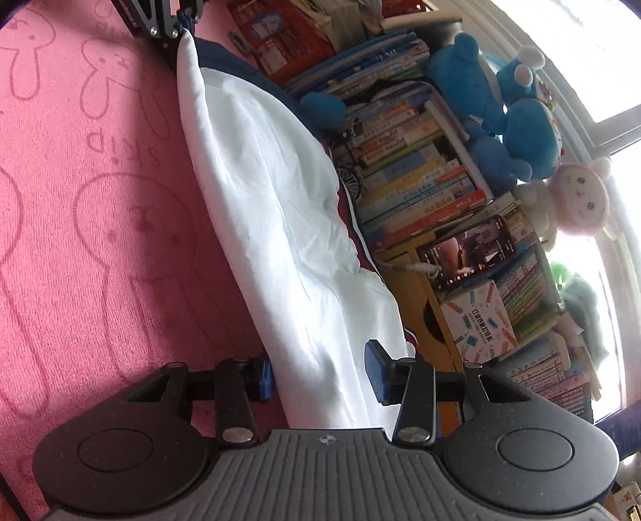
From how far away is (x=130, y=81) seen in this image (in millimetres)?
140

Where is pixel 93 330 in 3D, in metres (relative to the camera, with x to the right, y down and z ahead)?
(-0.086, 0.020, 0.085)

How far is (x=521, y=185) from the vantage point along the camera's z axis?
1.452 ft

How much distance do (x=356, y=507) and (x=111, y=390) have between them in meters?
0.093

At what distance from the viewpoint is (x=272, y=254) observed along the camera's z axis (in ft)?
0.395

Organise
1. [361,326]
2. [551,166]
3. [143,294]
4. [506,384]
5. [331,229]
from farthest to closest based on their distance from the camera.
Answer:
[551,166] > [331,229] > [361,326] > [143,294] > [506,384]

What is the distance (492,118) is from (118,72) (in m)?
0.529

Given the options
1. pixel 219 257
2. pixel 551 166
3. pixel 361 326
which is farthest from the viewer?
pixel 551 166

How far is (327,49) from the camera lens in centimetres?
42.4

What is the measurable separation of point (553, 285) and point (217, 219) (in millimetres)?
539

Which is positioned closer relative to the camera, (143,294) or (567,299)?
(143,294)

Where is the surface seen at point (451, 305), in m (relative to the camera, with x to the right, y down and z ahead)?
(0.185, 0.046, 0.423)

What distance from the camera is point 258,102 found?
227mm

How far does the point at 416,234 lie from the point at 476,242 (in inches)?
4.18

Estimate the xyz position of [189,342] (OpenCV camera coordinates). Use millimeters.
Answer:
(-64, 31, 127)

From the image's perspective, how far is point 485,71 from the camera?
383 mm

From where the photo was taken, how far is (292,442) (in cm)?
5.6

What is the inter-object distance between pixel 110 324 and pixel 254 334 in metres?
0.091

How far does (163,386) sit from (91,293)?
0.050 metres

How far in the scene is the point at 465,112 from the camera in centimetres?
42.4

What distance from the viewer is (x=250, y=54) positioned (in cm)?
43.5

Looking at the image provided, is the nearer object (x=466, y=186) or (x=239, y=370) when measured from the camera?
(x=239, y=370)

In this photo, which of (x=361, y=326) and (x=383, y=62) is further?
(x=383, y=62)
